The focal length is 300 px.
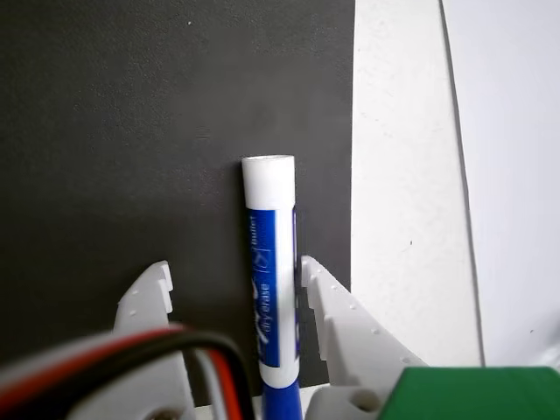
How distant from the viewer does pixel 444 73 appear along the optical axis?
133 millimetres

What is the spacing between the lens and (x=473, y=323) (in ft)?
0.559

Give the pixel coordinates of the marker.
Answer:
(272, 262)

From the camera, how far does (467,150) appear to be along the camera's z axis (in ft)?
0.468

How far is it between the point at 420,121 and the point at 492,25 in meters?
0.051

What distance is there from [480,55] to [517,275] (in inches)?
4.58

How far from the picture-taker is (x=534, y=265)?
0.549 ft

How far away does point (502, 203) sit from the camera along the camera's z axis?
154mm

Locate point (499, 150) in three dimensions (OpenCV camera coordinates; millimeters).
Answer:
(106, -30, 146)

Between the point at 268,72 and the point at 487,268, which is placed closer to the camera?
the point at 268,72

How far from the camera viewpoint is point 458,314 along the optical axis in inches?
6.54

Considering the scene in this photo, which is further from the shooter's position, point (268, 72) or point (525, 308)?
point (525, 308)

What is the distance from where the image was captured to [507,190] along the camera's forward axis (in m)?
0.152

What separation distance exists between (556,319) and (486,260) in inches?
3.04

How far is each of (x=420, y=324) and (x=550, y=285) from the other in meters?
0.085

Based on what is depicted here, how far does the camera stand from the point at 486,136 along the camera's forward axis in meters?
0.143

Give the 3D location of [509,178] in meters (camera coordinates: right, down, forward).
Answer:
(0.115, -0.018, 0.151)
